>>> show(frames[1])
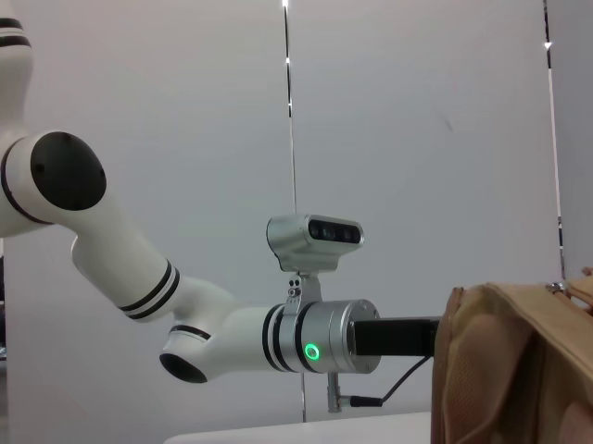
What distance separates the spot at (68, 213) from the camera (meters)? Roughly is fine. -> 0.42 m.
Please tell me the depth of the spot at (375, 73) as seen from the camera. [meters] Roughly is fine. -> I'd say 0.85 m.
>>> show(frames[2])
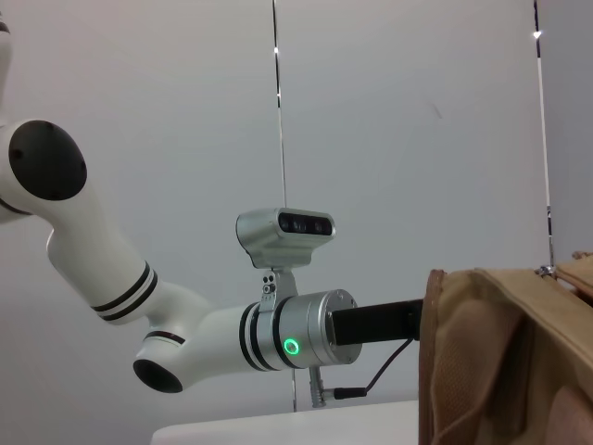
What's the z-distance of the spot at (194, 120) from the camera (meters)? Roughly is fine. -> I'd estimate 0.80 m.
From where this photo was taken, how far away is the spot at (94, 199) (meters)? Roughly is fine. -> Around 0.45 m.
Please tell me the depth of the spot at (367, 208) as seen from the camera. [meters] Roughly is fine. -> 0.83 m or so.
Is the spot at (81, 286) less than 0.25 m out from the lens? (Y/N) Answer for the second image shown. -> N
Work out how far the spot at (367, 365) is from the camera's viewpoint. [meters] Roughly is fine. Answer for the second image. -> I'd say 0.82 m.
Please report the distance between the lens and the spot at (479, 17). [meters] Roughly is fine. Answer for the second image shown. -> I'd estimate 0.87 m.
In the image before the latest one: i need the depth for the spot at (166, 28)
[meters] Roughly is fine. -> Around 0.81 m.
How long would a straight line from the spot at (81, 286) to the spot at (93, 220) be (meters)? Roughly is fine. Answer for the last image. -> Just about 0.06 m.
